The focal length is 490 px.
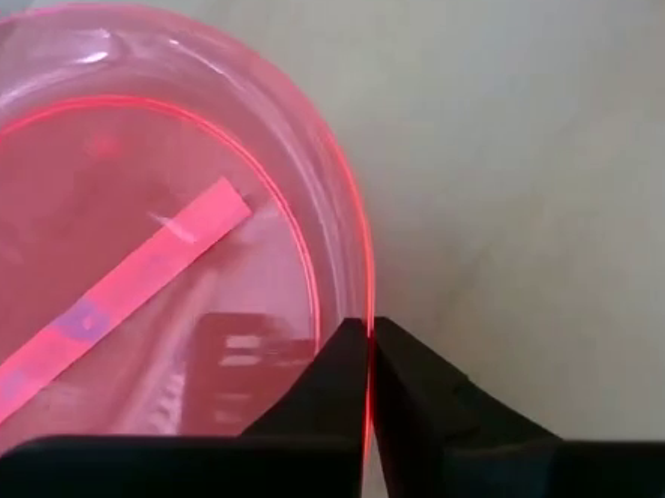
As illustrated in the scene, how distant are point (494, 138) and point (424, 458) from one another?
3.22 inches

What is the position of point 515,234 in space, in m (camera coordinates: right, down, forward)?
(0.044, -0.003, 0.118)

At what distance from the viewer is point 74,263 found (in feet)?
0.425

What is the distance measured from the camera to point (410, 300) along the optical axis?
0.121m

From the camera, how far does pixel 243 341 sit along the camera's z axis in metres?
0.125

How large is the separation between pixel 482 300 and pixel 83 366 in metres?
0.106

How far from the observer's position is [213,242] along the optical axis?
0.126 metres

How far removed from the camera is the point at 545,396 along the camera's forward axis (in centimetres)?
11.7

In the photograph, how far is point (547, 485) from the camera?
0.038m

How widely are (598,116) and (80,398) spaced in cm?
15.0

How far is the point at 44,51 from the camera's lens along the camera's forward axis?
133 mm

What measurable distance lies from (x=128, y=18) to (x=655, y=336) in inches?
6.10

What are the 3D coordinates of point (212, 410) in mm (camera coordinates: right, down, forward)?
(-31, 42, 125)

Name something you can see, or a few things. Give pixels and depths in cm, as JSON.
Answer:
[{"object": "small translucent pink-red plastic plate", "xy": [90, 263], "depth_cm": 12.9}]

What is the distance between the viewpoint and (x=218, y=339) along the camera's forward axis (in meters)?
0.125
